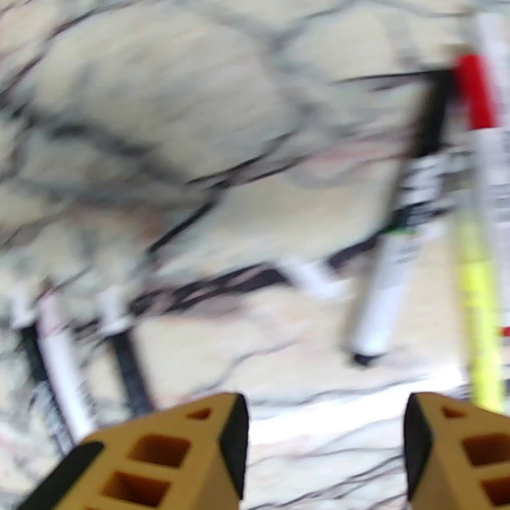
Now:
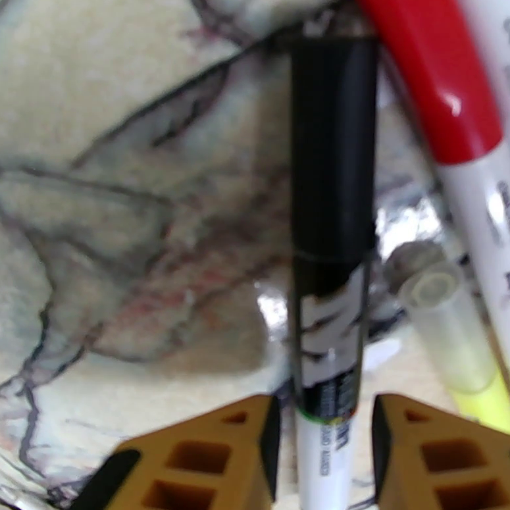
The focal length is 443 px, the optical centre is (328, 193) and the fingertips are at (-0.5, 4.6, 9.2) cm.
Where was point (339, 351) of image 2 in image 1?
[423, 187]
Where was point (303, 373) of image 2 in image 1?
[401, 199]
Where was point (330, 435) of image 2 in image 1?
[399, 247]
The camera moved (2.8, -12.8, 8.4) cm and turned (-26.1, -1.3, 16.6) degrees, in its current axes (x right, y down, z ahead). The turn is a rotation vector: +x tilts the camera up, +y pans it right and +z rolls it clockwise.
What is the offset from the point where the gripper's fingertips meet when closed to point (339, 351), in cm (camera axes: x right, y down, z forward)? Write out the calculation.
Same point in image 1: (423, 187)
Lens distortion: small
With the camera's turn undone = (423, 187) rotated by (26.1, 1.3, -16.6) degrees = (409, -64)
Parallax in y = -64 - 351 = -415 px
Pixels from centre = -64 - 193 = -257 px
Depth = (focal length × move down - pixels from centre × move ahead) / parallax = (443 × (-12.8) - (-257) × 8.4) / (-415) = (-5670.4 - (-2158.8)) / (-415) = -3511.6 / (-415) = 8.5 cm
Right of the camera ≈ 0.2 cm
Down from the camera ≈ 3.2 cm
Offset = (right, down, depth) - fingertips = (0.2, 3.2, 8.5) - (-0.5, 4.6, 9.2) = (0.7, -1.4, -0.7) cm
Is that point where the fingertips would close? maybe
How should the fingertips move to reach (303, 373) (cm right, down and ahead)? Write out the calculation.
Same point in image 1: (401, 199)
Lens distortion: small
With the camera's turn undone = (401, 199) rotated by (26.1, 1.3, -16.6) degrees = (387, -41)
Parallax in y = -41 - 373 = -414 px
Pixels from centre = -41 - 193 = -234 px
Depth = (focal length × move down - pixels from centre × move ahead) / parallax = (443 × (-12.8) - (-234) × 8.4) / (-414) = (-5670.4 - (-1965.6)) / (-414) = -3704.8 / (-414) = 8.9 cm
Right of the camera ≈ -0.5 cm
Down from the camera ≈ 3.9 cm
Offset = (right, down, depth) - fingertips = (-0.5, 3.9, 8.9) - (-0.5, 4.6, 9.2) = (0.0, -0.7, -0.3) cm
Is that point where the fingertips would close? yes
